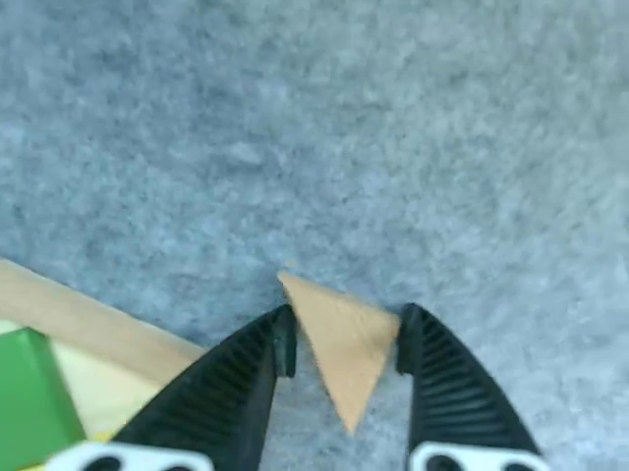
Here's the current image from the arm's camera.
Which lies at a shorter distance from the camera: point (157, 439) or the green square at pixel (27, 404)? Tell me briefly.
Answer:
The nearer one is point (157, 439).
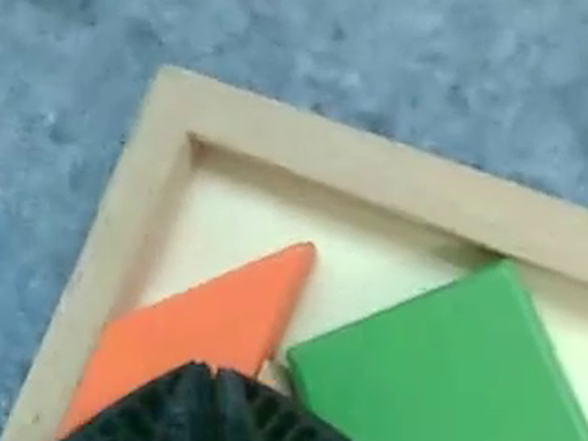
Which lies at a shorter distance from the camera: point (320, 17) or point (412, 380)? Tell me briefly.
Answer:
The nearer one is point (412, 380).
